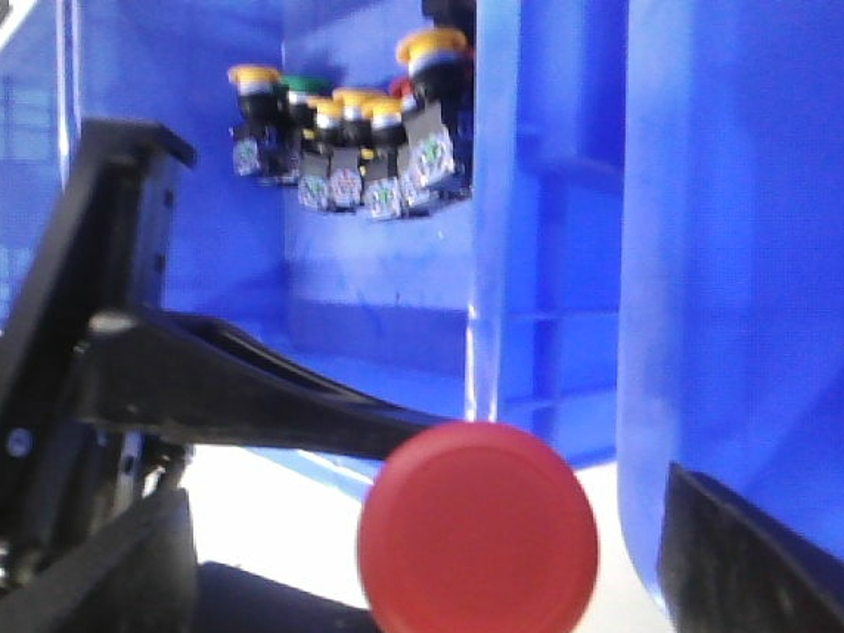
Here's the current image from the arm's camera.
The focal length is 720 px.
Question: Which direction along each gripper axis, and how far, to get the fingertips on the blue crate at x=536, y=222? I need it in cm.
Answer: Right: 3.2 cm, up: 3.1 cm and forward: 9.9 cm.

Question: Please estimate the fingertips' distance from the round red cap at x=477, y=551. I need it in cm.
Answer: Approximately 1.3 cm.

